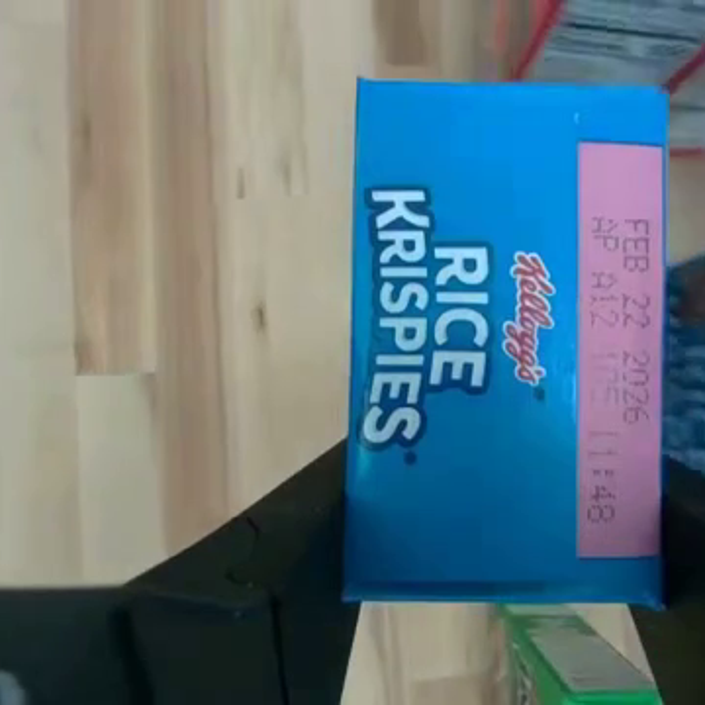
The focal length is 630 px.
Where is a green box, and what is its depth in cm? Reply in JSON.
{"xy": [568, 668], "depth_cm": 27.9}
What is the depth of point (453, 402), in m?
0.082
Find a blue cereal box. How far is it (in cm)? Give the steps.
Position in the image: (504, 478)
Edges: (501, 599), (512, 84)
Size in the image = √((512 − 501)² + (599 − 84)²) = 515 px
Actual size ≈ 6.9 cm
Distance from the camera = focal length × actual size ÷ size in the image = 630 × 6.9 ÷ 515 = 8.4 cm
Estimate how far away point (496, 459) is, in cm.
8.1
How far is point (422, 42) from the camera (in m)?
0.386
